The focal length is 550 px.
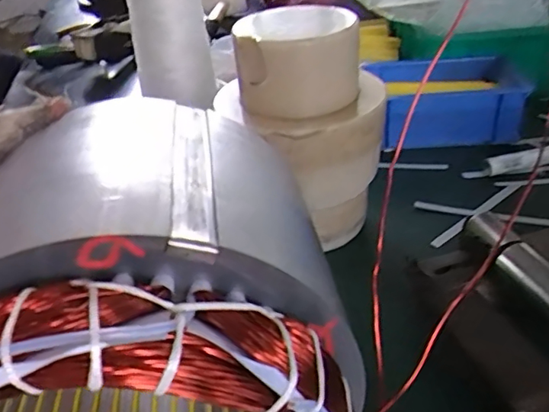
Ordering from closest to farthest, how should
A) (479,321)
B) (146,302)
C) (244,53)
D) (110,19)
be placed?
1. (146,302)
2. (479,321)
3. (244,53)
4. (110,19)

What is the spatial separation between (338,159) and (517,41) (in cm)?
28.1

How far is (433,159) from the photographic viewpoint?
47.2 cm

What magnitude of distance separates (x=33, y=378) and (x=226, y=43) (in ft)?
1.743

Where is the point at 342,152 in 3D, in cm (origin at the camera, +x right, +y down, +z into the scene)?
(4.2, -3.2, 33.5)

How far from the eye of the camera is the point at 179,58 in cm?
49.3

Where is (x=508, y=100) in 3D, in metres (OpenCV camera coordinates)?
(0.194, -0.088, 0.456)

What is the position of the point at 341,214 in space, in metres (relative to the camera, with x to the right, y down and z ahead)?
(0.046, 0.005, 0.370)

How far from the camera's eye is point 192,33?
0.489 m

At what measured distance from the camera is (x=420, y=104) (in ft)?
1.528

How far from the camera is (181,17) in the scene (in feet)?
1.581

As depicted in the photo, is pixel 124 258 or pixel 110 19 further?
pixel 110 19

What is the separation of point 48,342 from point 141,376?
0.92 inches

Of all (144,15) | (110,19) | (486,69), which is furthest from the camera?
(110,19)

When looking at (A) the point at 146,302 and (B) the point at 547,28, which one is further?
(B) the point at 547,28

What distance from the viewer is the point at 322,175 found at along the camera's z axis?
1.126 ft

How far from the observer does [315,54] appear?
32.6cm

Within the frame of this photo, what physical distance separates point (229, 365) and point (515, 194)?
1.118 feet

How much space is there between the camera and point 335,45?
0.327 meters

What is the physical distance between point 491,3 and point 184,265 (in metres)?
0.456

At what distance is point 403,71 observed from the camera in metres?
0.524

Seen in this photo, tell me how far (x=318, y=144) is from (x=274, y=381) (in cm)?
20.3

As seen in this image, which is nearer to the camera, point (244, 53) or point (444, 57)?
point (244, 53)
